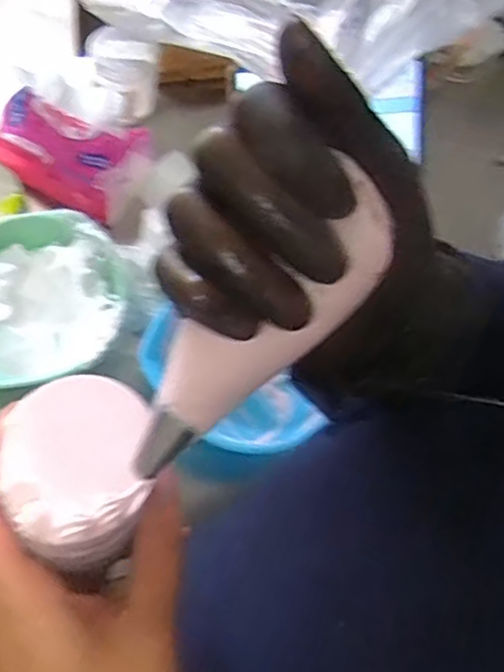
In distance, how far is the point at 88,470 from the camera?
0.235 m

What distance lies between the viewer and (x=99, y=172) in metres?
0.693

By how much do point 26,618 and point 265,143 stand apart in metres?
0.178

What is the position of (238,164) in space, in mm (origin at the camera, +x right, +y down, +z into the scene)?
(-4, -52, 187)

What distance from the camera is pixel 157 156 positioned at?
0.826m

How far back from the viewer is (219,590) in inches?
12.12

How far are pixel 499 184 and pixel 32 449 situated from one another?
0.828 m

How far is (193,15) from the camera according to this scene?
274mm

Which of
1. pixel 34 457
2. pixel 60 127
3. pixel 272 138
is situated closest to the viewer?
pixel 272 138

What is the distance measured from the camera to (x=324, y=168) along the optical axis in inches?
7.44

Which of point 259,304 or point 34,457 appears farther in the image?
point 34,457

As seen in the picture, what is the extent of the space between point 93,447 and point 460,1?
20.4 cm

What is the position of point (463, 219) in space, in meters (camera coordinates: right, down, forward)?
(0.293, -0.171, 0.943)

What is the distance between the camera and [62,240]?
2.118ft

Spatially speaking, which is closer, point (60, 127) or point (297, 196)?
point (297, 196)

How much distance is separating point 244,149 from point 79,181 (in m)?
0.560

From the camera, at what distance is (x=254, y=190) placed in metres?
0.187

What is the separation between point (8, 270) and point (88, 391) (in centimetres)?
44.1

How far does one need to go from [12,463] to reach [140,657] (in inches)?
3.07

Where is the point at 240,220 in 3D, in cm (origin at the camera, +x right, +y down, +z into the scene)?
(-0.3, -3.5, 19.0)

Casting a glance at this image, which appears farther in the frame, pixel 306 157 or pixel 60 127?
pixel 60 127

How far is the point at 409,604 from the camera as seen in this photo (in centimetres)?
32.4

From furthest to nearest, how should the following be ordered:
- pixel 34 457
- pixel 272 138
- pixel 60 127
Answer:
pixel 60 127, pixel 34 457, pixel 272 138
